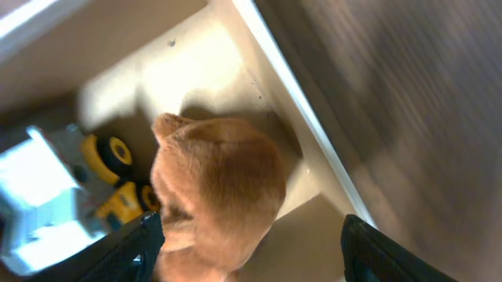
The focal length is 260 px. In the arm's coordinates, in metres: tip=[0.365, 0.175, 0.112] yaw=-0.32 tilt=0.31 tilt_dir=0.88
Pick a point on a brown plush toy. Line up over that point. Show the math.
Brown plush toy: pixel (218, 182)
Where the gripper would land: (239, 190)
Offset right in the picture ~ -0.011 m
Offset up in the picture ~ 0.006 m
Picture right, in the arm's axes = (cos(yaw), sin(yaw)) = (cos(-0.32), sin(-0.32)) = (0.949, -0.315)
Picture up, in the arm's axes = (-sin(yaw), cos(yaw)) = (0.315, 0.949)
Move = offset right * picture right + offset up * picture up = -0.011 * (0.949, -0.315) + 0.006 * (0.315, 0.949) = (-0.009, 0.009) m
Target = tip + move = (0.365, 0.175) + (-0.009, 0.009) = (0.356, 0.184) m
Distance to move = sqrt((-0.009)**2 + 0.009**2) = 0.013 m
Lined up before the move (within 0.02 m)? 0.013 < 0.02, so yes
